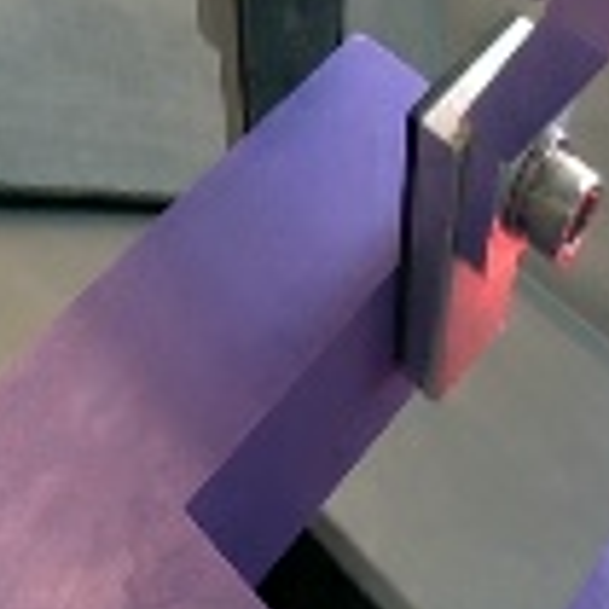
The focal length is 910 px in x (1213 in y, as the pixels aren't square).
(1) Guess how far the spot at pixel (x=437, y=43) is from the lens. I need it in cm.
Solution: Its depth is about 59.7 centimetres.
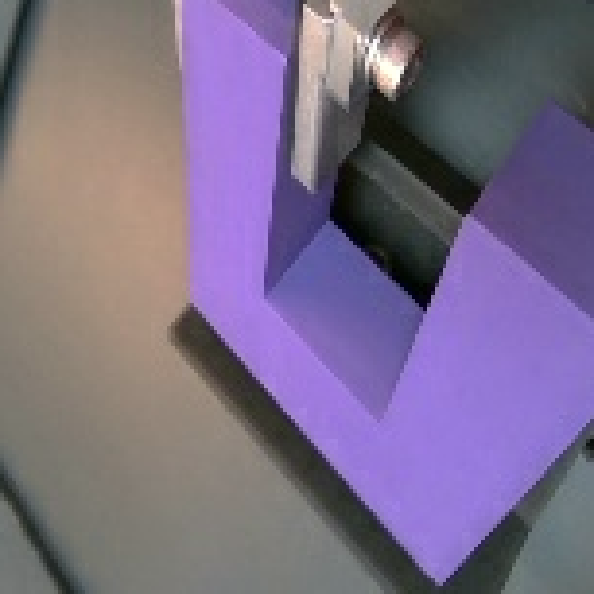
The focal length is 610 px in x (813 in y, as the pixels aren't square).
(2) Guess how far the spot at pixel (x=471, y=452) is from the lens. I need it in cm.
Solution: Its depth is about 13.7 centimetres.
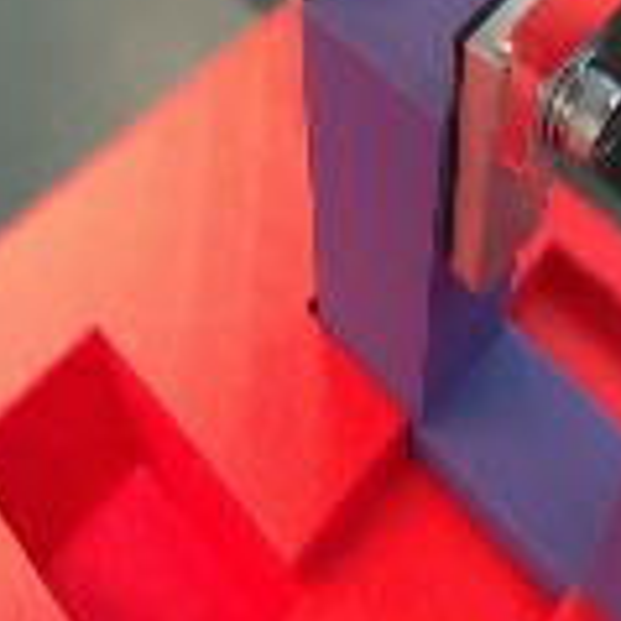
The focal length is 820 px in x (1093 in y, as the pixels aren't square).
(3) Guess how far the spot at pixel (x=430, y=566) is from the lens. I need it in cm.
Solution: Its depth is about 16.3 centimetres.
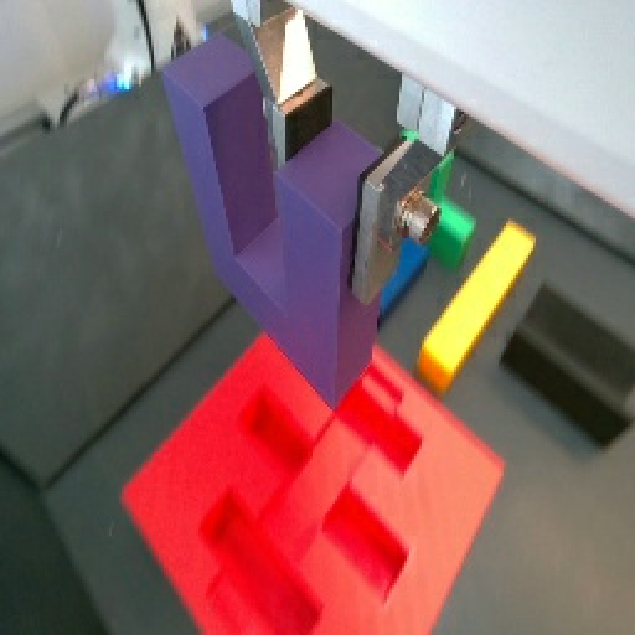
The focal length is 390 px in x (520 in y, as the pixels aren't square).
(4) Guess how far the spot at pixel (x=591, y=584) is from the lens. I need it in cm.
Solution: Its depth is about 33.8 centimetres.
